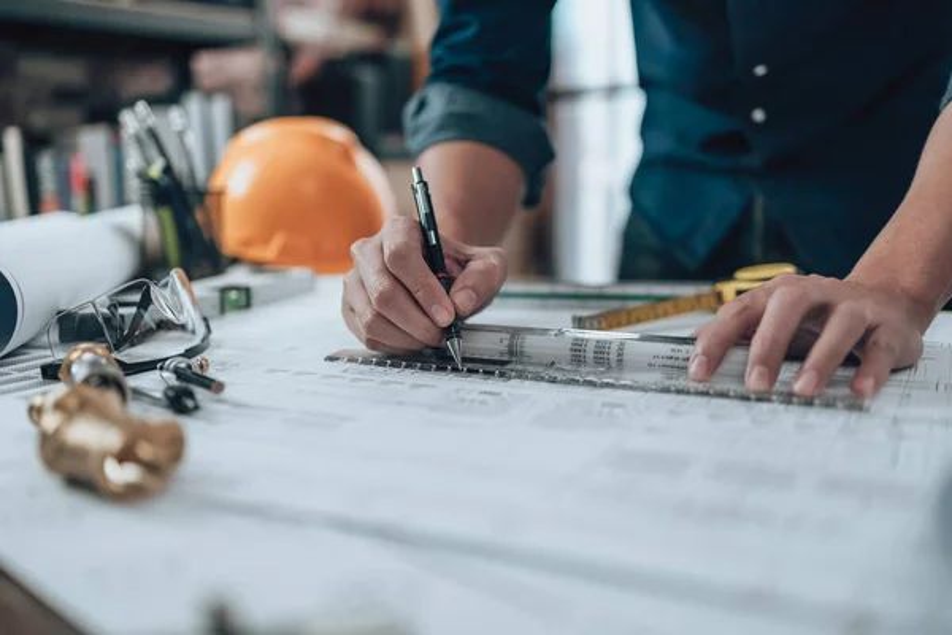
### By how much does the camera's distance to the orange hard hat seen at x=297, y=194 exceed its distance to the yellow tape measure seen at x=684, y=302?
About 26.0 cm.

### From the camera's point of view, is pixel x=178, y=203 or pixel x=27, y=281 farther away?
Pixel x=178, y=203.

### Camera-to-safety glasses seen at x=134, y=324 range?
About 96.4 cm.

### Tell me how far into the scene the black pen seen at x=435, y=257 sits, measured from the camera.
About 92.3 cm.

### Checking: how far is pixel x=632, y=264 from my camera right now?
About 141.7 cm.

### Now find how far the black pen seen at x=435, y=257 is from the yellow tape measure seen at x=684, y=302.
About 24.0 cm.

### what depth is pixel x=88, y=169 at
About 159.7 cm.

